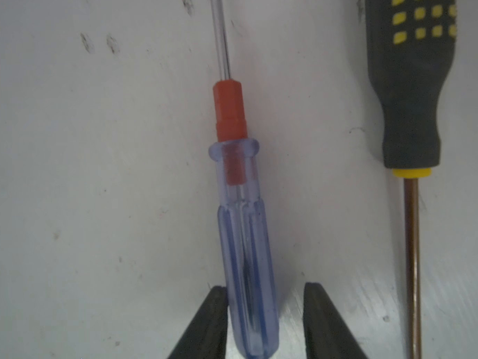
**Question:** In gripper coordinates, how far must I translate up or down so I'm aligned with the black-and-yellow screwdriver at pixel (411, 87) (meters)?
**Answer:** The gripper should go 0.073 meters up.

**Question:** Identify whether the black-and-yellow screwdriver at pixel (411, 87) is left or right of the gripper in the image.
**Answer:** I'm going with right.

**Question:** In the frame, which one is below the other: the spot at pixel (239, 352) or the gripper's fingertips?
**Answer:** In the frame, the spot at pixel (239, 352) is below the gripper's fingertips.

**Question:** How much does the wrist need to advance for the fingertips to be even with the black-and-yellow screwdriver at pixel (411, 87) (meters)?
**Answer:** 0.022 meters ahead.

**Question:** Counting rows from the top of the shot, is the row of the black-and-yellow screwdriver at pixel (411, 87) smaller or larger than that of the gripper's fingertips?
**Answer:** The row number is smaller for the black-and-yellow screwdriver at pixel (411, 87).

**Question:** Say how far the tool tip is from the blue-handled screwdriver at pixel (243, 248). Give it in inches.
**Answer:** Estimated at 0.8 inches.

